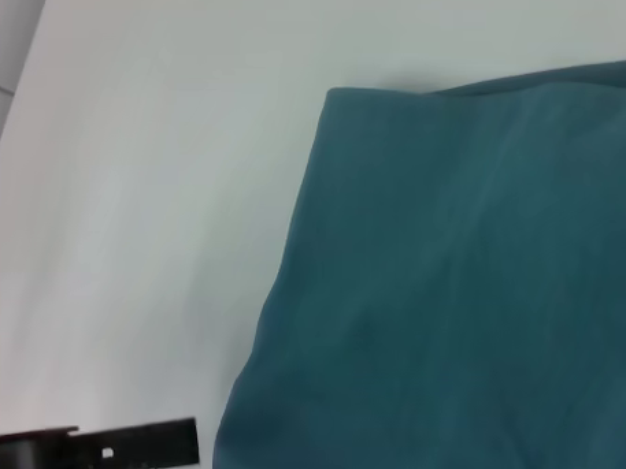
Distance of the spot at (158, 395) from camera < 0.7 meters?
Yes
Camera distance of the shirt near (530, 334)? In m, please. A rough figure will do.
0.30 meters
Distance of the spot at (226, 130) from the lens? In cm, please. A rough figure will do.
50 centimeters
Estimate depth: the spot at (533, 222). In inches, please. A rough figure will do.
12 inches
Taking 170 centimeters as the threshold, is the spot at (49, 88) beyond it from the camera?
No
